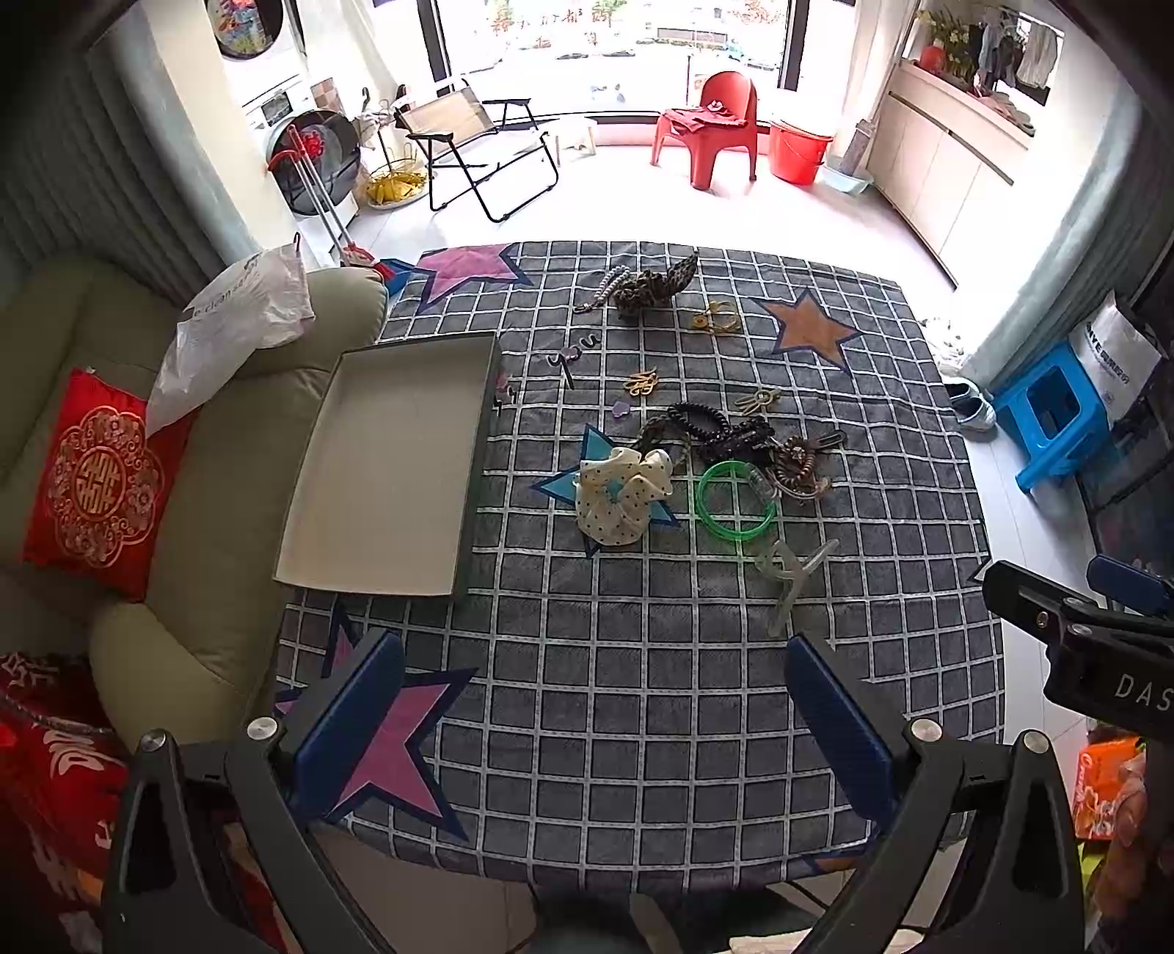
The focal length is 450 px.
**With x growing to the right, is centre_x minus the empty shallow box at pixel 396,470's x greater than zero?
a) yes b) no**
a) yes

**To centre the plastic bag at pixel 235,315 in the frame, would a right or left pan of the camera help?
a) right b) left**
b) left

